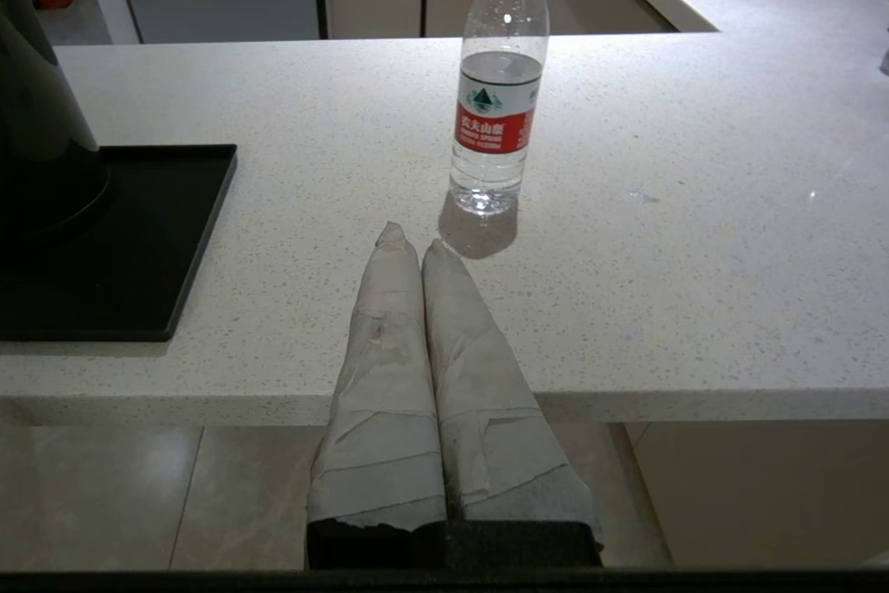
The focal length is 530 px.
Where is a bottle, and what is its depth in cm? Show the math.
Pixel: (486, 93)
Opposite edges: (458, 101), (535, 109)
Size in pixels = √((535 − 458)² + (109 − 101)²) = 77 px
True size ≈ 5.8 cm
Depth = focal length × true size ÷ size in pixels = 530 × 5.8 ÷ 77 = 39.9 cm
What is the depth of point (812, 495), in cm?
68.2
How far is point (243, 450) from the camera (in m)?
1.193
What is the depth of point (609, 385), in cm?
34.1
